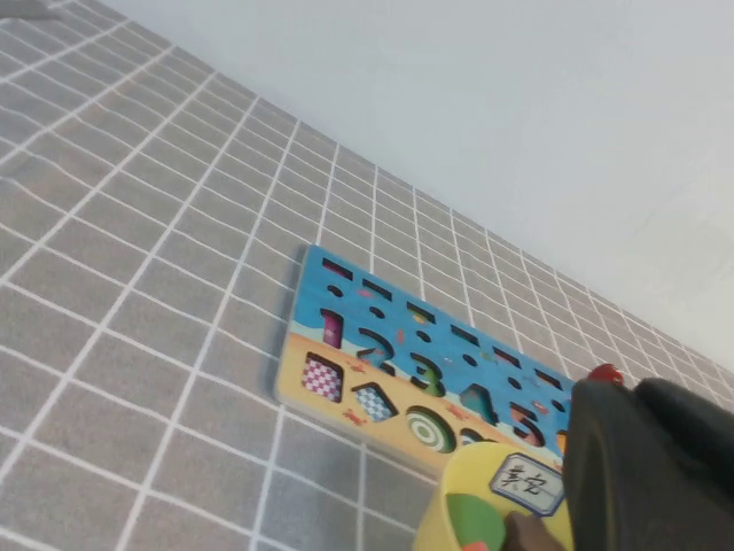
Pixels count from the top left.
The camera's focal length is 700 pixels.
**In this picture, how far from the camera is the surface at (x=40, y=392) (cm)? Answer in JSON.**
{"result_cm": 29.6}

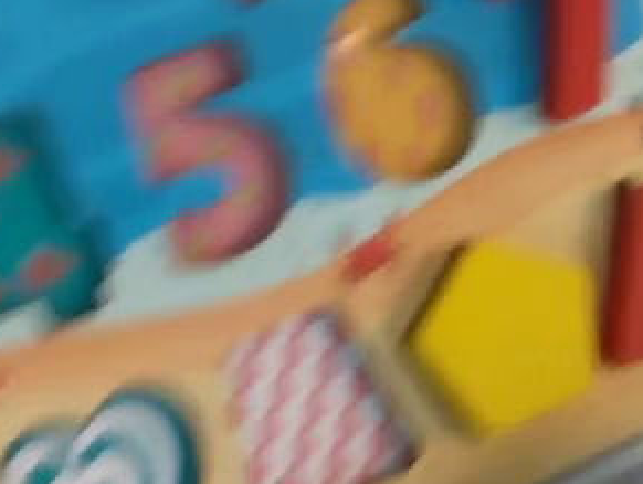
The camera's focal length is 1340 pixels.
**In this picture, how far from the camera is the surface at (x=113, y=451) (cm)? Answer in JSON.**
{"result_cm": 24.7}

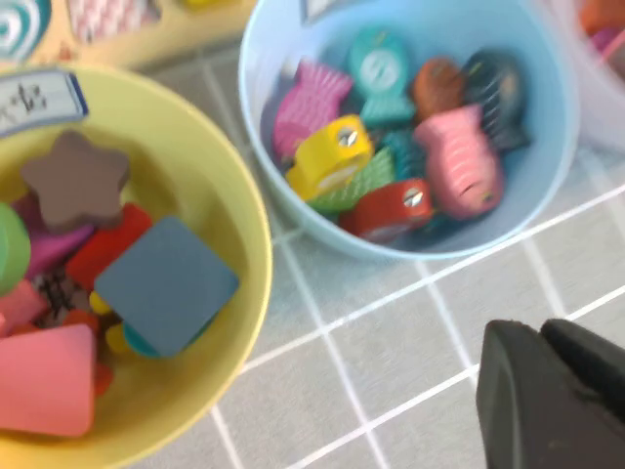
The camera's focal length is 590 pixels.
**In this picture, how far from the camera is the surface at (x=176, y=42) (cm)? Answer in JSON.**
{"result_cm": 23.7}

